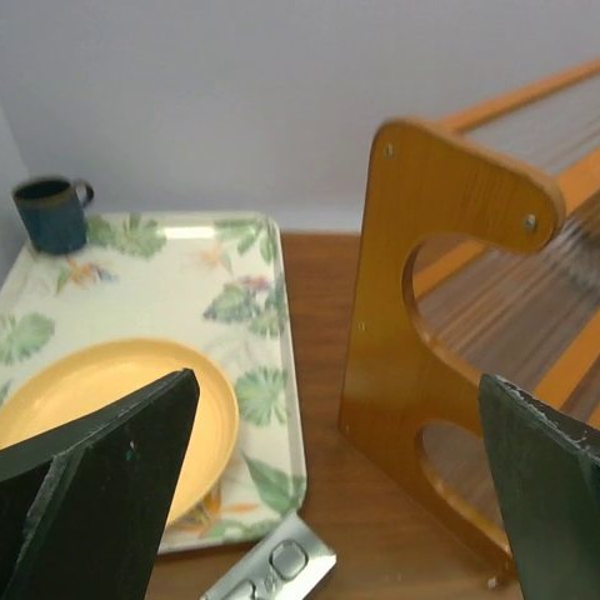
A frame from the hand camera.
the yellow plate-the dark mug closer to camera = yellow plate
the dark mug end-to-end length (cm) = 9.3
